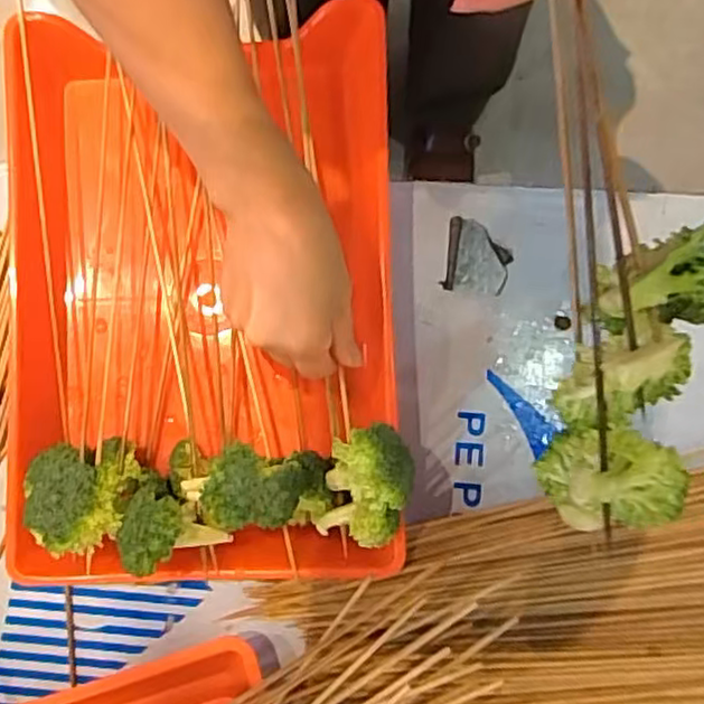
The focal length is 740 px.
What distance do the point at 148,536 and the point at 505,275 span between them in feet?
0.912

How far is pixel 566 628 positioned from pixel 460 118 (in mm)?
712

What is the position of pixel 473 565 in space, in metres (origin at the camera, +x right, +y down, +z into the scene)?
(0.072, 0.129, 0.449)

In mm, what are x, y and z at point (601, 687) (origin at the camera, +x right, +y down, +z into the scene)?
(146, 198, 445)

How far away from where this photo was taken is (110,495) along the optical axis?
383 millimetres

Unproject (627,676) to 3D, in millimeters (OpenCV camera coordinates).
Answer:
(161, 191, 445)

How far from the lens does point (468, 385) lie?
1.595 ft

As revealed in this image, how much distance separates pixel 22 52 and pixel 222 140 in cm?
21.1

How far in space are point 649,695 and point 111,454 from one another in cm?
34.7

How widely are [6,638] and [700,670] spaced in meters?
0.426

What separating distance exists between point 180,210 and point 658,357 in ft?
1.062

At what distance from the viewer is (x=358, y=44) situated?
474 millimetres

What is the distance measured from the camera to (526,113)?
41.78 inches

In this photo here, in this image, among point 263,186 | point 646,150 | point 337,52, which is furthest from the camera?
point 646,150

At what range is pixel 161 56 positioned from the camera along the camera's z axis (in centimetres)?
29.8

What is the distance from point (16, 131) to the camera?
441mm

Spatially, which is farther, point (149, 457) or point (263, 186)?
point (149, 457)

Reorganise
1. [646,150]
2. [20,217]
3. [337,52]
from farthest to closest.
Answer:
1. [646,150]
2. [337,52]
3. [20,217]

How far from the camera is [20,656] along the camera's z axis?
18.19 inches

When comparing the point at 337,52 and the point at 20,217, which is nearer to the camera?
the point at 20,217

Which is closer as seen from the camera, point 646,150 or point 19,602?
point 19,602

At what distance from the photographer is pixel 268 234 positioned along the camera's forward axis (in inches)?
13.94

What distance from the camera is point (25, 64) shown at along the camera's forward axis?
0.446 metres
